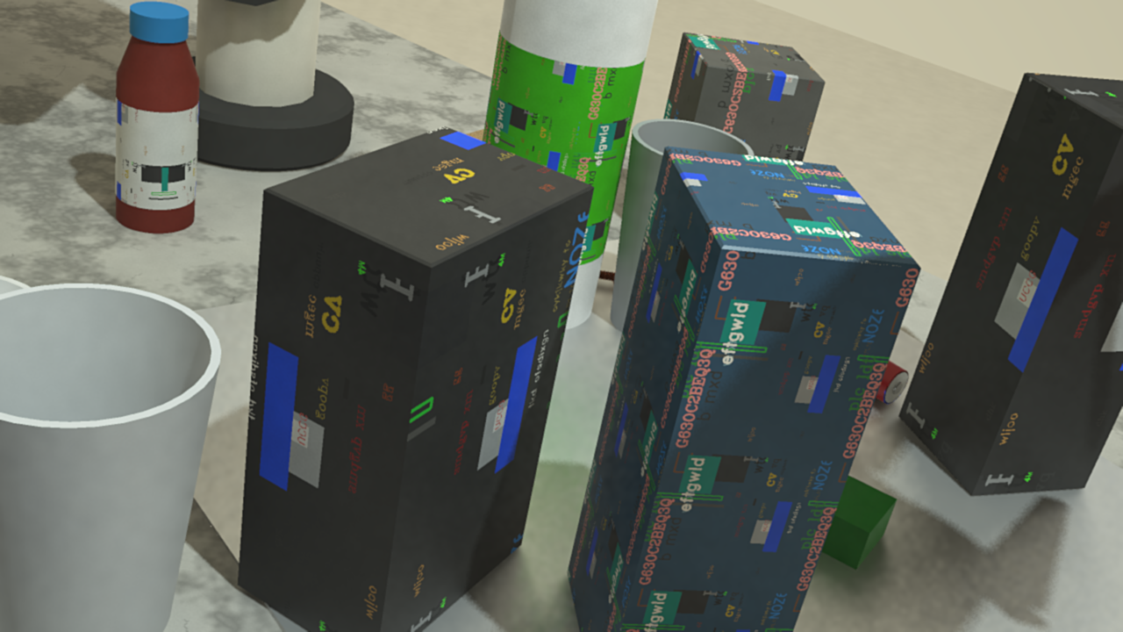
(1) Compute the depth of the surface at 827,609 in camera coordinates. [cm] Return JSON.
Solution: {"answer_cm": 50.9}
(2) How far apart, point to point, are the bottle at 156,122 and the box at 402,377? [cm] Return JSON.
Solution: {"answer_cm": 35.2}
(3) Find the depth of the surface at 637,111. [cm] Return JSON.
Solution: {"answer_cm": 384.5}
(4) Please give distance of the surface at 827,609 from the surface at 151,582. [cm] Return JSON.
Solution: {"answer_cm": 26.7}
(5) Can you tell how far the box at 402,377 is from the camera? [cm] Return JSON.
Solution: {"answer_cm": 37.9}
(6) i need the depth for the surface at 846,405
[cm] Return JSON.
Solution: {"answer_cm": 38.1}
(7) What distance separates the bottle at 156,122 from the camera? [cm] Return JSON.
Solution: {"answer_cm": 66.2}
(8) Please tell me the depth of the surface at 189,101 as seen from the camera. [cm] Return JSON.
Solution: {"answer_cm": 66.8}
